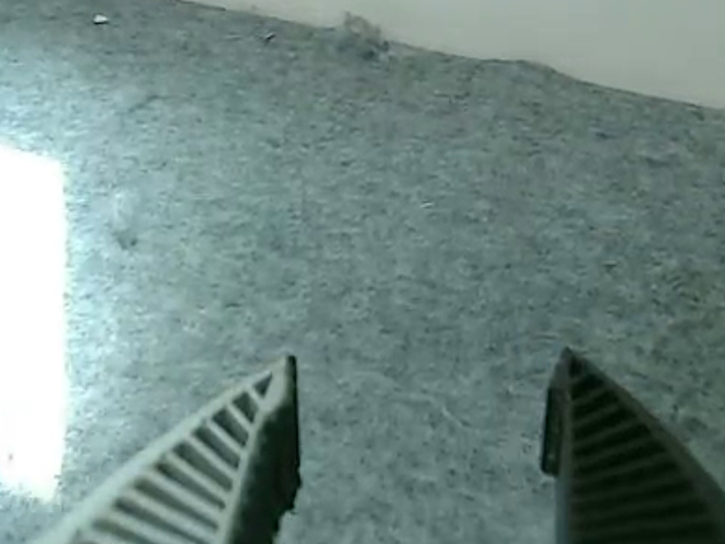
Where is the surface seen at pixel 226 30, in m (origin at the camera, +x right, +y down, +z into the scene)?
(-0.083, -0.147, 0.508)

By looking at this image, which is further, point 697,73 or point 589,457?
point 697,73

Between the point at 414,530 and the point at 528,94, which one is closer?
the point at 414,530

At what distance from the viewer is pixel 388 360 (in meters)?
0.302

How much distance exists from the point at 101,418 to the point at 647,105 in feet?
1.077

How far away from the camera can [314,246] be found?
1.149ft

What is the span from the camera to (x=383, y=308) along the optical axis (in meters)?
0.322

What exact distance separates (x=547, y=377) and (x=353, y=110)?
0.200 meters

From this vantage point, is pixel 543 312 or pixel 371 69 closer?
pixel 543 312

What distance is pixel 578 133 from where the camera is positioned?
427 millimetres

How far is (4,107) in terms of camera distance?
43.0 cm

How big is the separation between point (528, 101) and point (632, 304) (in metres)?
0.161

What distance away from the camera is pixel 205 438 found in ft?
0.351

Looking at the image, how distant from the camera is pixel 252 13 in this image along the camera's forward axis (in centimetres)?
52.8

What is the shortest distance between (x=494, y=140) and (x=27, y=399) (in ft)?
0.809

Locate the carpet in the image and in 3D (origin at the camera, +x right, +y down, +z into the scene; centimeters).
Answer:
(353, 218), at (-0.4, -2.3, 36.7)

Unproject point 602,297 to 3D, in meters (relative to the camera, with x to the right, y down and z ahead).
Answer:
(0.095, 0.010, 0.331)

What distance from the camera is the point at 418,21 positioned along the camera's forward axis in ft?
1.619
